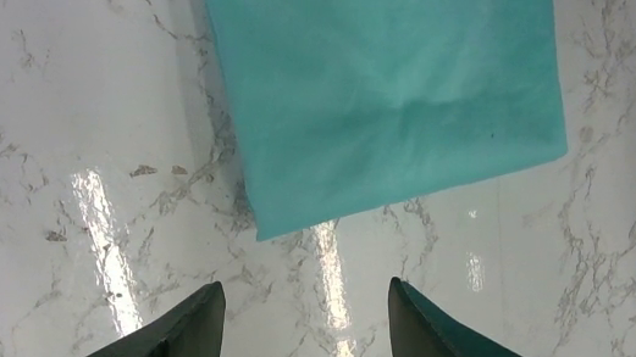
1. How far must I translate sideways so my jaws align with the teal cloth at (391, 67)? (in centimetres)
5.1 centimetres right
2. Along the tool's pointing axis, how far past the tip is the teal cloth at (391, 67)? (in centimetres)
17.6 centimetres
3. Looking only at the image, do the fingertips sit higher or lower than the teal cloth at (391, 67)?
lower
